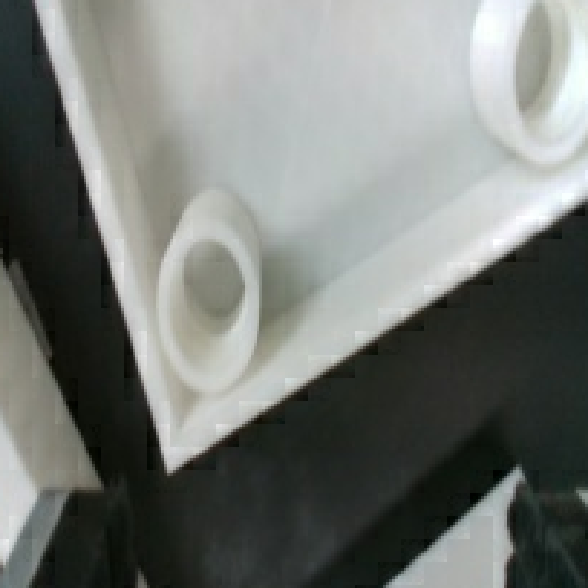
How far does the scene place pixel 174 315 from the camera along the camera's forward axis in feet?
0.496

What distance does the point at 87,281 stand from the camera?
16.6 cm

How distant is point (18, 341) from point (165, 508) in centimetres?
6.5

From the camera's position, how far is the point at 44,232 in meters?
0.162

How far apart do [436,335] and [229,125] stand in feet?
0.300

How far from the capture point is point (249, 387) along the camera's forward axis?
151 mm

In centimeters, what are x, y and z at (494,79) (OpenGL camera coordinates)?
(6.1, 3.7, -13.9)

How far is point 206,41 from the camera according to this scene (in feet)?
0.498

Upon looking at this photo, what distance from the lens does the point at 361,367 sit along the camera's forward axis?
18.0 cm

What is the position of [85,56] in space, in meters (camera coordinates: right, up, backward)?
(-0.061, 0.039, -0.132)

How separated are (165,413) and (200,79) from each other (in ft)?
0.210

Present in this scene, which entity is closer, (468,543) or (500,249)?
(500,249)

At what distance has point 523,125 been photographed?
0.441 ft

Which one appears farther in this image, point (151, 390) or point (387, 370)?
point (387, 370)

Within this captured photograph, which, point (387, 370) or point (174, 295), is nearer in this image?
point (174, 295)

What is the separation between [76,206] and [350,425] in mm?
113

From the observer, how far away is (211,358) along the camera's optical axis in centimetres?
15.4

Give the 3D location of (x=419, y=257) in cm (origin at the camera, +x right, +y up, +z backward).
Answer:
(4.3, 0.7, -15.5)

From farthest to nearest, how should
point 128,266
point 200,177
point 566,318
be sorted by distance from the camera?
point 566,318, point 200,177, point 128,266

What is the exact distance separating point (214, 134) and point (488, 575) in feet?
0.461

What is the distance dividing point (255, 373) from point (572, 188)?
102mm

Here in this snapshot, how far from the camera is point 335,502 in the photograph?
190 mm

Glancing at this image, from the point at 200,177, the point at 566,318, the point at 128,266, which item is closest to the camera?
the point at 128,266
